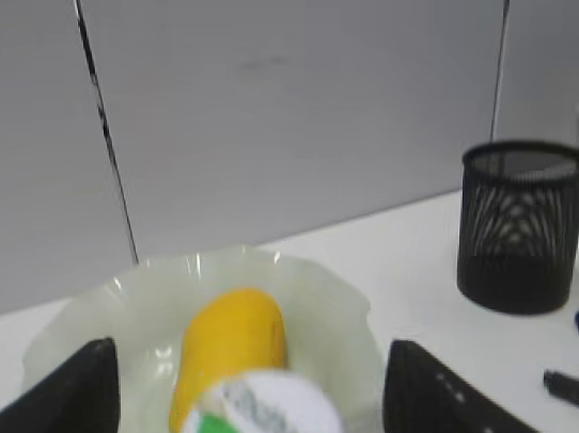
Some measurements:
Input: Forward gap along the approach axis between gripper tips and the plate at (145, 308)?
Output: The forward distance from the fingertips along the tool axis to the plate at (145, 308) is 9.2 in.
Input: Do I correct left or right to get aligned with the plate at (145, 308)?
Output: Relative to the gripper, the plate at (145, 308) is on the left.
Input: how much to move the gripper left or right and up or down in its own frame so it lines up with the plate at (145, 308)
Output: To line the gripper up with the plate at (145, 308) in its own frame, it should move 2.7 in to the left and 4.2 in down.
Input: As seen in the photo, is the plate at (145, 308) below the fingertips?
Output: No.
